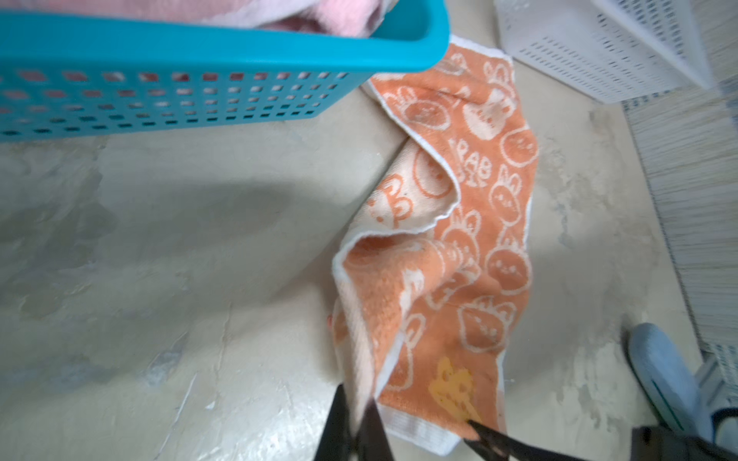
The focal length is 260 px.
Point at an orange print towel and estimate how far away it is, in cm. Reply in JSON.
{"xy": [431, 264], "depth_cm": 18.3}
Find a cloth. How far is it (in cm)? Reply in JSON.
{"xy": [349, 18], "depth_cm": 10.9}
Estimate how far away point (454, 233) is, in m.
0.245
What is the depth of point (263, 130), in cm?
19.1
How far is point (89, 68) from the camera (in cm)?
7.0
